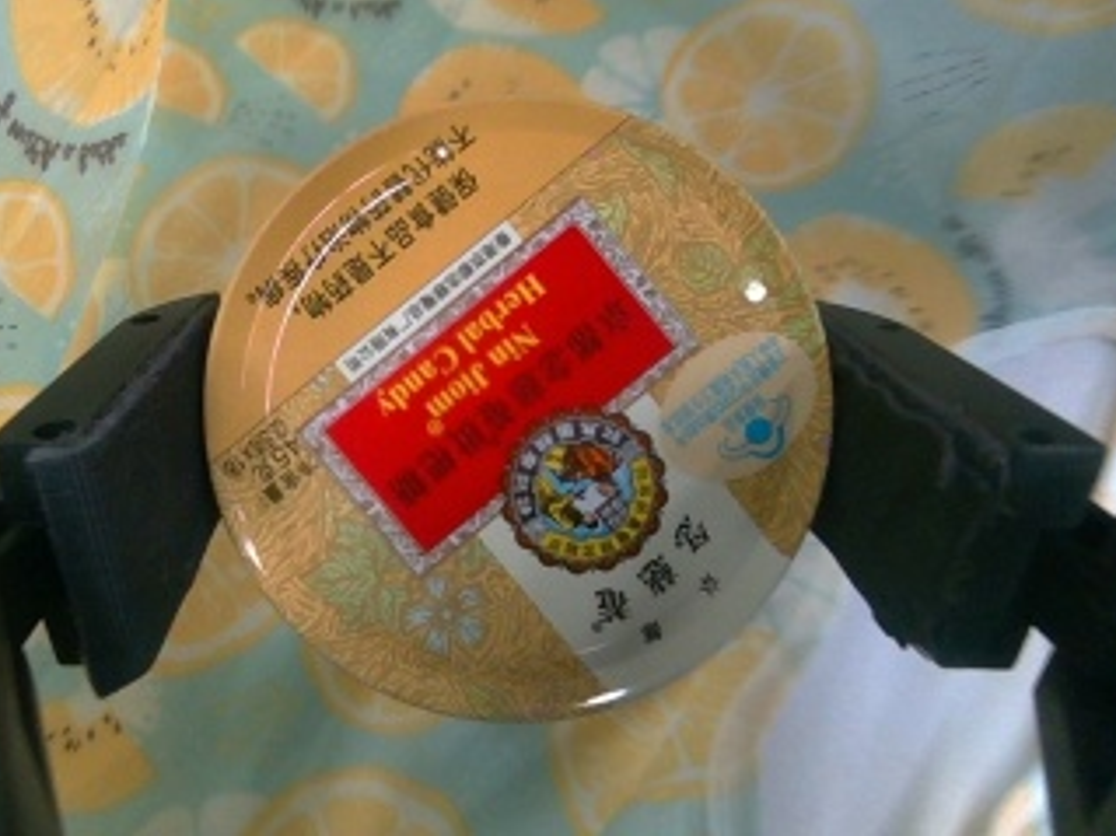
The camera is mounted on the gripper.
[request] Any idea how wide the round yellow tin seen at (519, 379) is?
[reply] About 65 mm.
